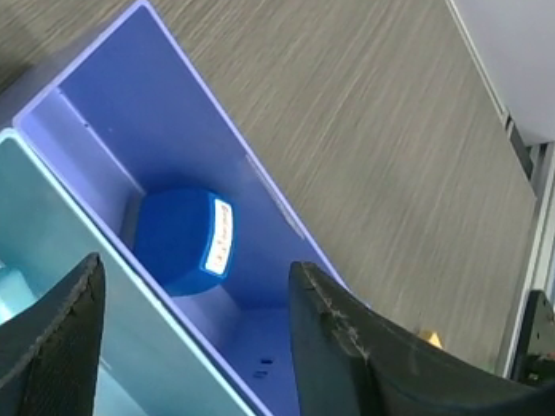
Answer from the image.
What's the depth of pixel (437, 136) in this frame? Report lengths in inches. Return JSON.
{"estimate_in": 20.9}

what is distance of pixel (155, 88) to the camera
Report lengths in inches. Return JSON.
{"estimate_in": 9.4}

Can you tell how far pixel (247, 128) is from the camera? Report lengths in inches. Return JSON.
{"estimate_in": 13.9}

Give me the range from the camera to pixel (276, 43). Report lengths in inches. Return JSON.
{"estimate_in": 15.0}

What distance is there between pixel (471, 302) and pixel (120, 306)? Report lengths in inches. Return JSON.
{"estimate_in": 15.6}

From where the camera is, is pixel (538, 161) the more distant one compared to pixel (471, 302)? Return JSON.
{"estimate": true}

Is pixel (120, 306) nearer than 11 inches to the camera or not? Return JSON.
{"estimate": true}

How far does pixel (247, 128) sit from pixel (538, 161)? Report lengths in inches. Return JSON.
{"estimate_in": 20.8}

